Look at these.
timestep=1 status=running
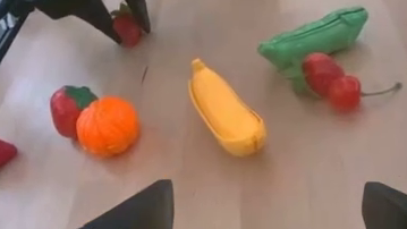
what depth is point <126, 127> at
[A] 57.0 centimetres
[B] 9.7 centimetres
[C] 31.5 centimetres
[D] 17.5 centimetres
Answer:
C
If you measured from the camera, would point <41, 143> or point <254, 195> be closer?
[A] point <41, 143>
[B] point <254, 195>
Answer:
B
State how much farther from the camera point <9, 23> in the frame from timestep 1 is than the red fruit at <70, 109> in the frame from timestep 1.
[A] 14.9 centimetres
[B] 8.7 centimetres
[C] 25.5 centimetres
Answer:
C
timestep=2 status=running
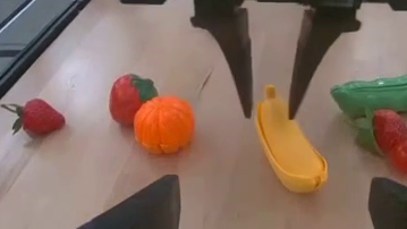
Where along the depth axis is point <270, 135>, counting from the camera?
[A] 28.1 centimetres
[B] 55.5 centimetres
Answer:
A
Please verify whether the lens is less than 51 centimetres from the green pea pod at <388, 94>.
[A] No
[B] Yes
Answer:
B
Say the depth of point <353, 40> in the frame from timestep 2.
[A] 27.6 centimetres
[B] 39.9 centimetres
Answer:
B
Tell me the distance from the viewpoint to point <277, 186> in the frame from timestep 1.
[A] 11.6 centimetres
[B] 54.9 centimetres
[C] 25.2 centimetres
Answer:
C
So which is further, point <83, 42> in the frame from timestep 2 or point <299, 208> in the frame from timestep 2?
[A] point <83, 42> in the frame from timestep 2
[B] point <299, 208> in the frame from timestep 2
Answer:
A
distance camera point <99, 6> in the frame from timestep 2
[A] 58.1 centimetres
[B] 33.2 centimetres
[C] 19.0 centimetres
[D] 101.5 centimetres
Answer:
A
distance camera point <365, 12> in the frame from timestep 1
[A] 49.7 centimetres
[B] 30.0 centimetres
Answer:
B
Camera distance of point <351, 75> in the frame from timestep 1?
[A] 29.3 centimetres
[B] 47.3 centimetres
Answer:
A
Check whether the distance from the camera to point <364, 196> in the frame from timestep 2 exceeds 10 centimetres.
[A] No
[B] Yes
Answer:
B
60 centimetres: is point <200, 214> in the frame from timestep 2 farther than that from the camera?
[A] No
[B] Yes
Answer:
A
